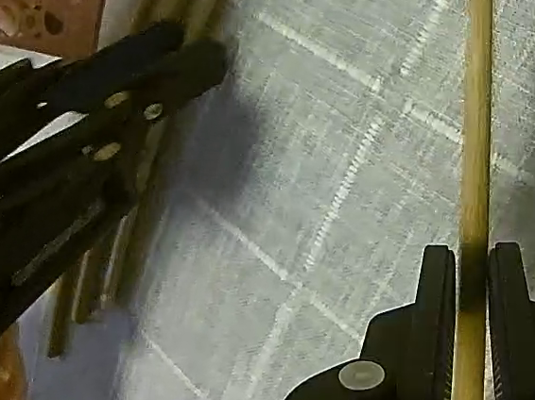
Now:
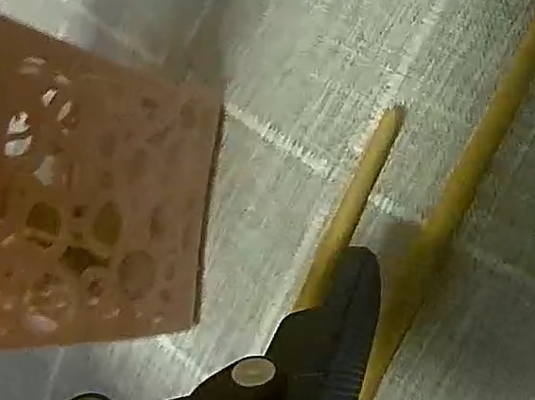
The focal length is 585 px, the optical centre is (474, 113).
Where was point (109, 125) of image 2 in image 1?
out of view
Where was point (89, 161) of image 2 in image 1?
out of view
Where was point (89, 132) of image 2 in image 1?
out of view
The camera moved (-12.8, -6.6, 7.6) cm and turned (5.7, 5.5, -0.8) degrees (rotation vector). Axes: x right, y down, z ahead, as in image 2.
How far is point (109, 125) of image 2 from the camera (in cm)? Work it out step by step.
Same point in image 1: out of view, so can't triangulate
Estimated depth ≈ 11.5 cm
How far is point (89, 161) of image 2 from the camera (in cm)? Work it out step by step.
Same point in image 1: out of view, so can't triangulate
Estimated depth ≈ 10.9 cm
